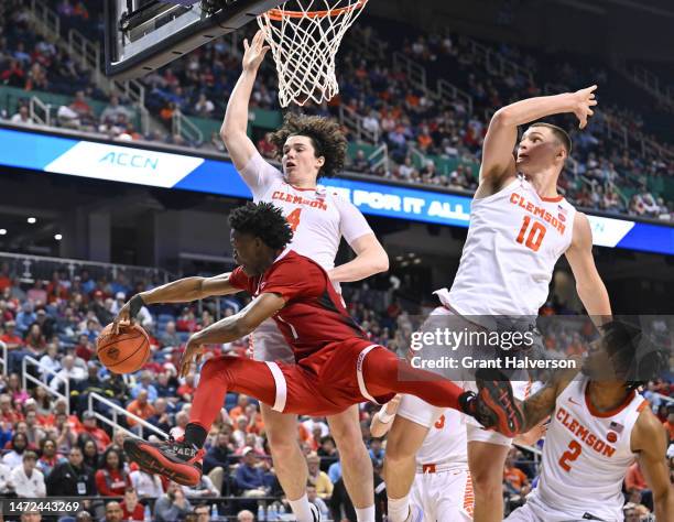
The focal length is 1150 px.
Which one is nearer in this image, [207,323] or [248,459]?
[248,459]

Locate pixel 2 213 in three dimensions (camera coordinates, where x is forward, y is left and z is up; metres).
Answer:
(22.70, 6.61, 0.95)

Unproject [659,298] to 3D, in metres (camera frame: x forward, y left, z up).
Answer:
(30.11, -8.45, -1.00)

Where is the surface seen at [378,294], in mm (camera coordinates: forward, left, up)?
(23328, -840, -683)

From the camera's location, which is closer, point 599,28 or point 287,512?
point 287,512

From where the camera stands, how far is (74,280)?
1842 cm

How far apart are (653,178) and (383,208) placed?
26.9 feet

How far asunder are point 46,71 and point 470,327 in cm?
1643

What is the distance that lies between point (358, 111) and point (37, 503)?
15281 millimetres

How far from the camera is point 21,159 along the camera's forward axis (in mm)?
17953

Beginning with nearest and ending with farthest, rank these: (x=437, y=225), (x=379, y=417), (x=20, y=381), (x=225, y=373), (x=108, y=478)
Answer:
(x=225, y=373), (x=379, y=417), (x=108, y=478), (x=20, y=381), (x=437, y=225)

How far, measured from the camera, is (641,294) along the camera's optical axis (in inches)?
1173

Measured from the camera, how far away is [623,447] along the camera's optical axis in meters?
5.41

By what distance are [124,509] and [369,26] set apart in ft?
64.6

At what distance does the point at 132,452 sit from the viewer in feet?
16.6

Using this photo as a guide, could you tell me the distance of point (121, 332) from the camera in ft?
20.4

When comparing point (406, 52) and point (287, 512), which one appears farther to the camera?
point (406, 52)

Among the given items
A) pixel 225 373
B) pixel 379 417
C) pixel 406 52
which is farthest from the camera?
pixel 406 52

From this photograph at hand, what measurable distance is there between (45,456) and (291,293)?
664 centimetres

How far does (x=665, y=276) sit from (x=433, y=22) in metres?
9.16

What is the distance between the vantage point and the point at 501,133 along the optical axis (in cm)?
587

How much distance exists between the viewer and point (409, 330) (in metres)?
20.7

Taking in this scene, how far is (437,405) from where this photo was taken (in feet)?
17.9
